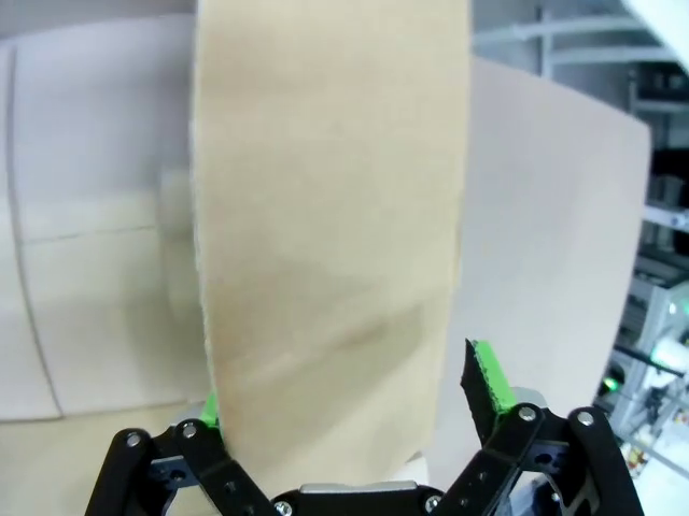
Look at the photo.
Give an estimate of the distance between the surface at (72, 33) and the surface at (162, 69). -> 0.062 m
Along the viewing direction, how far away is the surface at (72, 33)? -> 0.155 m
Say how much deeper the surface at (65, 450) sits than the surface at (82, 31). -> 0.033 m
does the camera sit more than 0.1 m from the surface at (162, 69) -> yes
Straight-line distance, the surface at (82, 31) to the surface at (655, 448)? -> 1.779 m
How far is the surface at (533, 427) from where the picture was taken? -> 0.088 m
